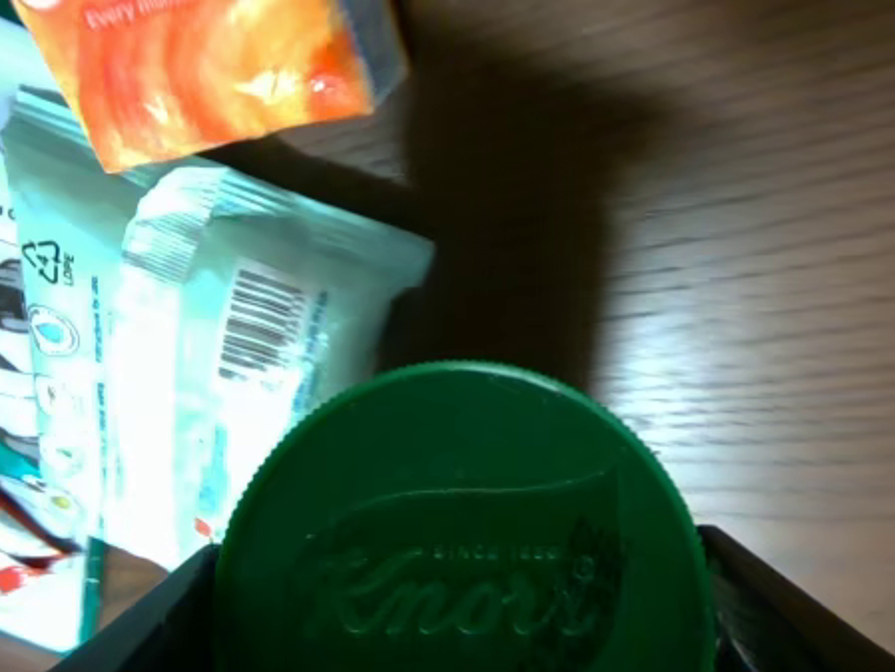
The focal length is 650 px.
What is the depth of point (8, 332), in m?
0.155
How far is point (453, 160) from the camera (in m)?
0.126
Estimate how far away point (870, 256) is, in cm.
12.1
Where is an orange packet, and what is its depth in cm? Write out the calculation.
Position in the image: (190, 76)
Edge pixels: (58, 85), (395, 85)
Span in pixels = 395 − 58 = 337 px
Physical span ≈ 5.2 cm
Distance = focal length × physical span / span in pixels = 650 × 5.2 / 337 = 10.0 cm
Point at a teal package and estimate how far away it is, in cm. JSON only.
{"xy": [212, 286], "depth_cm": 12.5}
